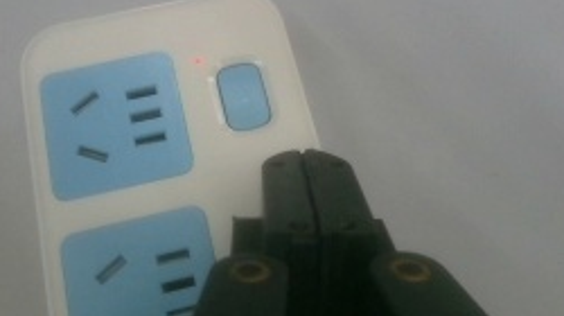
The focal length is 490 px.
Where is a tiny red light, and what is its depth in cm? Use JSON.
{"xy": [197, 59], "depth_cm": 12.8}
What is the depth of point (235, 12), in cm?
13.3
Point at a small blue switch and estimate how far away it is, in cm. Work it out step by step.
Location: (242, 95)
Edges: (222, 101), (264, 92)
Size in pixels = √((264 - 222)² + (101 - 92)²) = 43 px
True size ≈ 1.1 cm
Depth = focal length · true size / size in pixels = 490 · 1.1 / 43 = 12.5 cm
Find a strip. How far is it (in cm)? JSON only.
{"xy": [154, 145], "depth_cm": 12.1}
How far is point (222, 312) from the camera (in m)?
0.062
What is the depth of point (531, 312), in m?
0.141
